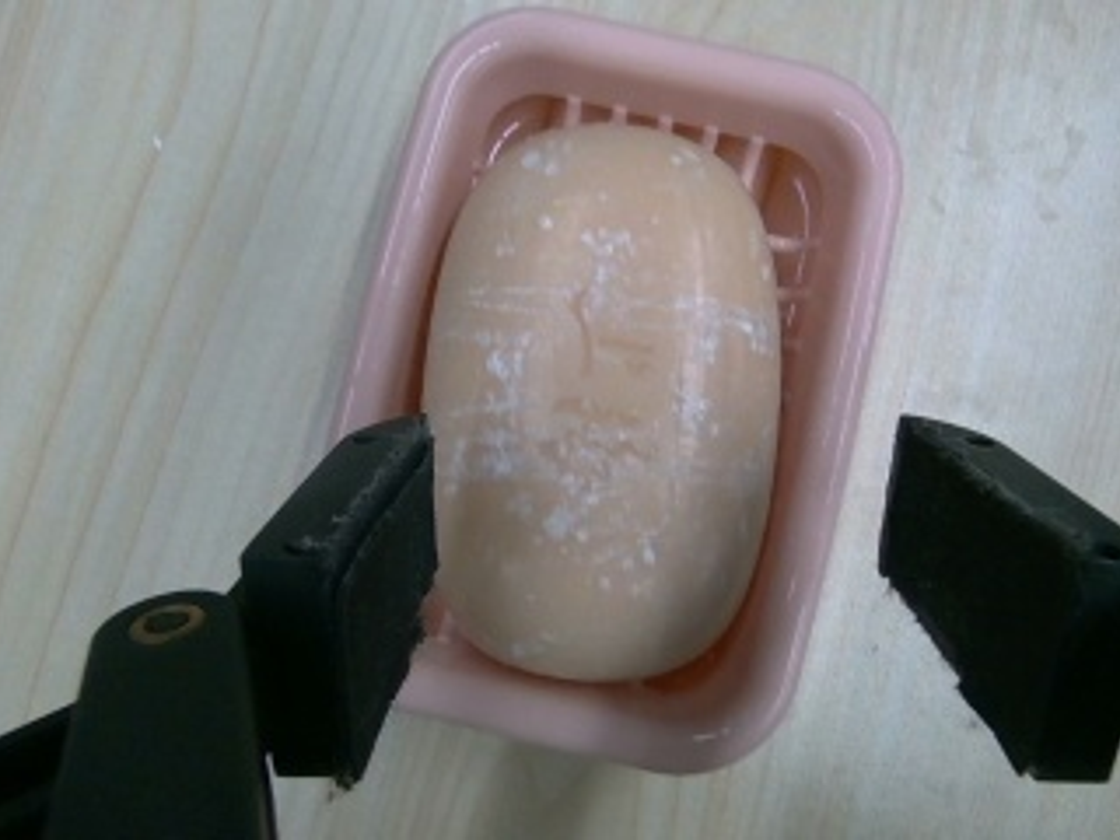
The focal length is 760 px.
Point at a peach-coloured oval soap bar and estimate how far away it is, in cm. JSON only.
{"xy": [603, 362], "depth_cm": 11.4}
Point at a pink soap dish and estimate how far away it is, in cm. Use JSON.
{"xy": [540, 71], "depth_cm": 14.5}
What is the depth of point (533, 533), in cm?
11.3
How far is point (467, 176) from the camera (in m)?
0.147
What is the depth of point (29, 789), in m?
0.060
